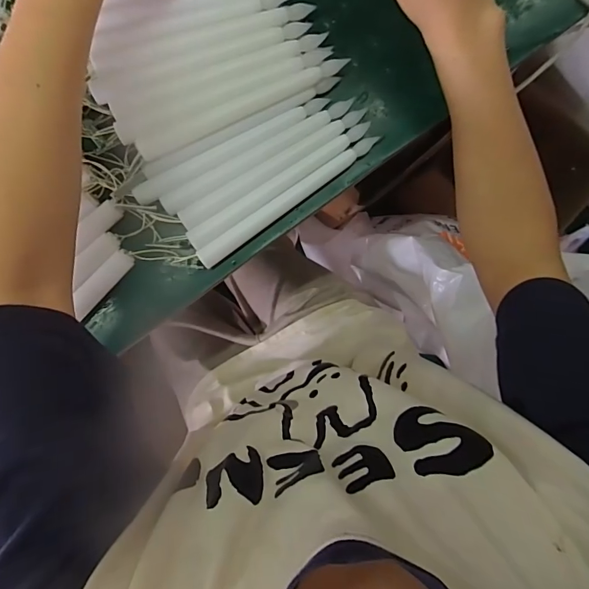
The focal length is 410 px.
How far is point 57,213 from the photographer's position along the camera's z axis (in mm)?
242

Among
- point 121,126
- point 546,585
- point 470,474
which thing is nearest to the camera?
point 546,585

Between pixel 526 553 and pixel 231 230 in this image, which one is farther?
pixel 231 230

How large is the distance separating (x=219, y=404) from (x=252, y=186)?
34.7cm

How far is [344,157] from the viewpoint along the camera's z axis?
33.3cm

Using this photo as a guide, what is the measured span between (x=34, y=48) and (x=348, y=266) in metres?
0.54

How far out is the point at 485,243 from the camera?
327 millimetres

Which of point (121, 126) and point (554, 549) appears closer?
point (554, 549)

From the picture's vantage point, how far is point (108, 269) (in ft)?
1.08

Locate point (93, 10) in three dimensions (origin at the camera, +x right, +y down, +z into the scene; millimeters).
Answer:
(-119, -168, 244)

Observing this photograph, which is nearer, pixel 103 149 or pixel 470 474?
pixel 470 474

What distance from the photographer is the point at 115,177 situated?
0.32m

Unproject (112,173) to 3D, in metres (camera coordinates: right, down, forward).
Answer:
(-0.143, -0.095, 0.323)

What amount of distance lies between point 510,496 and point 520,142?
22.6cm

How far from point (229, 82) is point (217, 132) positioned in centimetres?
3.8

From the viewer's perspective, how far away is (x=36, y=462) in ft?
0.64

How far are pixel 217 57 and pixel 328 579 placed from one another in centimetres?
34.3

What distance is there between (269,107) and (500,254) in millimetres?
214

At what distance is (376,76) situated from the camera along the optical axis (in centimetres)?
33.5

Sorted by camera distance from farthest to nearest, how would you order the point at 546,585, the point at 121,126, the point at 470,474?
the point at 121,126
the point at 470,474
the point at 546,585

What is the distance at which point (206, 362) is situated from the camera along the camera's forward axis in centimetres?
63.1

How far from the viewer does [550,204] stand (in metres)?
0.31

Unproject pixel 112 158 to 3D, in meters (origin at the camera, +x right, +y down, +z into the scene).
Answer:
(-0.149, -0.111, 0.337)
